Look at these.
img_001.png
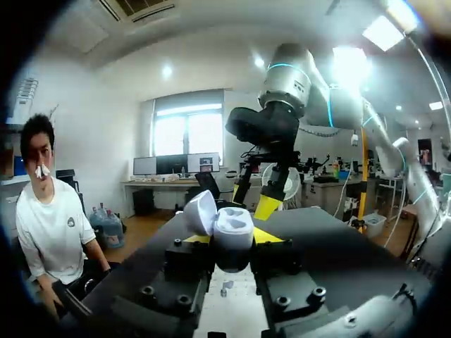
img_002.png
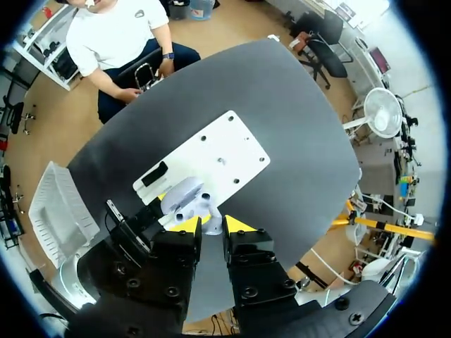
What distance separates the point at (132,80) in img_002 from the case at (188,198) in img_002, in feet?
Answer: 2.5 feet
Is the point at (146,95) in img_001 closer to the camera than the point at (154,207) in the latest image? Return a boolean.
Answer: false
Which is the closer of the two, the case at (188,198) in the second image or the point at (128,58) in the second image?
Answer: the case at (188,198) in the second image
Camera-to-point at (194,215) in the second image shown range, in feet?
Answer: 0.5 feet
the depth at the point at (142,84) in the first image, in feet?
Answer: 6.7 feet
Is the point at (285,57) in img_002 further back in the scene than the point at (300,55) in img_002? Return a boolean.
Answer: false
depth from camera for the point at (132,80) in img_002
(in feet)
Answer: 1.9 feet
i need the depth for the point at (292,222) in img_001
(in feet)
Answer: 1.6 feet
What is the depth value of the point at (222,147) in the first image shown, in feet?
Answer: 9.6 feet
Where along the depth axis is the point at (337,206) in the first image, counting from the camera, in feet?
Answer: 4.3 feet
